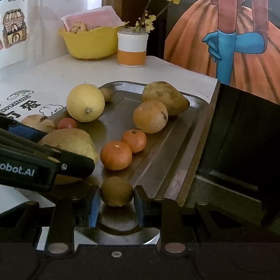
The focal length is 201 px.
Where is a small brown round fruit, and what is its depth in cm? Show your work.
Position in the image: (116, 191)
Endpoints: (116, 176), (117, 206)
Apparent size = √((117 − 116)² + (206 − 176)²) = 30 px
Real size ≈ 2.3 cm
Distance from the camera = focal length × real size / apparent size = 201 × 2.3 / 30 = 15.4 cm
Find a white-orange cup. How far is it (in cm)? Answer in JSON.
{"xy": [131, 48], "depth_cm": 48.4}
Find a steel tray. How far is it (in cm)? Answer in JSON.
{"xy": [192, 135], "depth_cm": 26.1}
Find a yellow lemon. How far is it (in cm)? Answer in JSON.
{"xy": [85, 103], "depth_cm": 26.5}
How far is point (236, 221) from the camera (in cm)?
6.7
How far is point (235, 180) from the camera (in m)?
0.936
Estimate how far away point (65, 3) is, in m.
0.528
